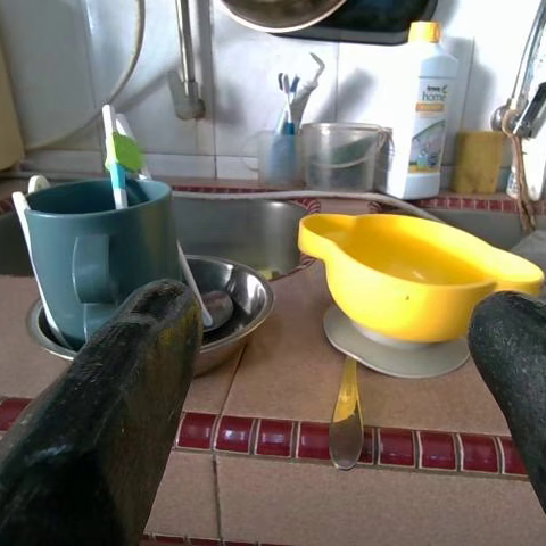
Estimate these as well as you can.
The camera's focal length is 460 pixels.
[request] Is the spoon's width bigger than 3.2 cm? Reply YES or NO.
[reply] NO
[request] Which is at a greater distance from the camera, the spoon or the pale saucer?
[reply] The pale saucer
